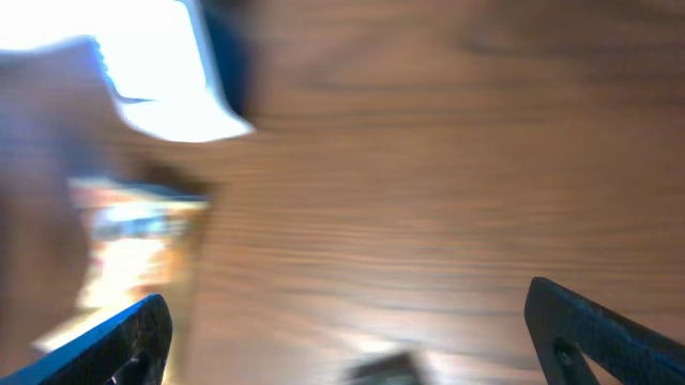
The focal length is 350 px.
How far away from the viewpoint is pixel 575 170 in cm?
23.5

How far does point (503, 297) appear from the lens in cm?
25.0

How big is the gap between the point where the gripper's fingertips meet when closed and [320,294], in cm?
22.2

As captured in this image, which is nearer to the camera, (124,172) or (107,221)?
(107,221)

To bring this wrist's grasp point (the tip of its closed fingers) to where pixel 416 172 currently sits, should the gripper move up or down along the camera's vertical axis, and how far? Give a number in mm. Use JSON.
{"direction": "up", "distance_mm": 50}

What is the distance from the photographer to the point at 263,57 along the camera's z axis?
1.123ft

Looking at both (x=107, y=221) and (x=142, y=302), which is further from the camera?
(x=107, y=221)

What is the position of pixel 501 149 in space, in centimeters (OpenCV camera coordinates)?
(11.9, -3.1, 25.4)

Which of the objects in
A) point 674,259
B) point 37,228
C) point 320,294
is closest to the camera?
point 674,259

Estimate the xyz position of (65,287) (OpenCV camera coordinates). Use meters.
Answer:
(-0.362, 0.127, 0.455)

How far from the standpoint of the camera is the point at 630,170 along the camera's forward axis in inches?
8.79

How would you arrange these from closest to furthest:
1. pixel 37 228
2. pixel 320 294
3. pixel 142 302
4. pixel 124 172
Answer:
pixel 142 302, pixel 320 294, pixel 124 172, pixel 37 228

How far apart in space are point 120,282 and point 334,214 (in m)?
0.212

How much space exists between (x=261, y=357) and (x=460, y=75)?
307 mm

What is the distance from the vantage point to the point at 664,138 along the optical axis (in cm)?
21.7

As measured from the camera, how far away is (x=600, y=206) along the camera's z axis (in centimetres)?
22.9

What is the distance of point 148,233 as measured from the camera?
32.6 centimetres

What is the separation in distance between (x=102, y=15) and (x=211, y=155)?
15.0 cm

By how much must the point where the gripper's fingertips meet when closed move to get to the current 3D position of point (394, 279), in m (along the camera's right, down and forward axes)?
(0.045, 0.037, 0.188)

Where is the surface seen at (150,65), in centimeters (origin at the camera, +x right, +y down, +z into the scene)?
(-16.3, -10.8, 29.8)

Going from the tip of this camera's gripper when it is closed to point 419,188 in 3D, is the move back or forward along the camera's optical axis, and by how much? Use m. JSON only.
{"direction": "forward", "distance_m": 0.183}

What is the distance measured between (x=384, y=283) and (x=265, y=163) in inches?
6.23

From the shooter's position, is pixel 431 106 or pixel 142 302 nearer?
pixel 142 302

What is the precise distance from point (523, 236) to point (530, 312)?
17.3 centimetres

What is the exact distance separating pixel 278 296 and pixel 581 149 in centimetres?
27.2

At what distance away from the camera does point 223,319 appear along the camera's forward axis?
35.0cm

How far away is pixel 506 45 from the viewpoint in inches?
10.04
